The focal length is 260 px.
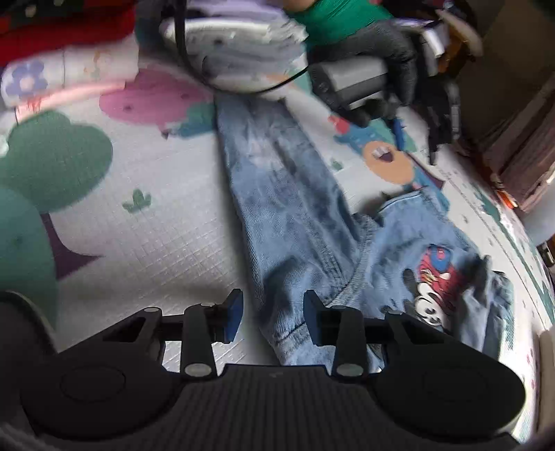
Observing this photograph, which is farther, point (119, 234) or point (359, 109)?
point (359, 109)

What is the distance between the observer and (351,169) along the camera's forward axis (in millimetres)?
323

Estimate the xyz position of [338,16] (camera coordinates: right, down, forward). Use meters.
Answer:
(0.054, -0.174, 0.146)

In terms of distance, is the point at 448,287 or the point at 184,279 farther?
the point at 448,287

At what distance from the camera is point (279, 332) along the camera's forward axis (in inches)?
5.39

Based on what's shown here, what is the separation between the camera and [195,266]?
172mm

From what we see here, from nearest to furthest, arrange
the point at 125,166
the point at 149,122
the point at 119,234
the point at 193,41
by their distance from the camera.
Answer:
1. the point at 119,234
2. the point at 125,166
3. the point at 149,122
4. the point at 193,41

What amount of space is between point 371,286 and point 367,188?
15.4cm

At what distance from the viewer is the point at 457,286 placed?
0.812ft

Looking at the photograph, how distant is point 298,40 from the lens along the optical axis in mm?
399

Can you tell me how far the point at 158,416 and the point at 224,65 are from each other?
0.453 m

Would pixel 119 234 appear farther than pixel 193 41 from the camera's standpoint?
No

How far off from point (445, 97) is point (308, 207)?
191 mm

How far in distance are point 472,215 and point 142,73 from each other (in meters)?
0.696

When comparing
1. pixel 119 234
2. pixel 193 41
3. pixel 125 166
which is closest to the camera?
pixel 119 234

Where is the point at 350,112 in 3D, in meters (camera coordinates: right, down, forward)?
(0.073, -0.112, 0.213)

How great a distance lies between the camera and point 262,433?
0.121 ft

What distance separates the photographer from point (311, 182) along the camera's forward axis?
250mm

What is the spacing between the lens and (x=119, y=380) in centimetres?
4.5

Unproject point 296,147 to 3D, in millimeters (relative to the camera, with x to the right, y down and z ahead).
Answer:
(29, -100, 288)

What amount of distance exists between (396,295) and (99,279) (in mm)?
236

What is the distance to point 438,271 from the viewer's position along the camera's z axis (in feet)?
0.824

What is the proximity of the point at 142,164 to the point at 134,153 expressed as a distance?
18 millimetres
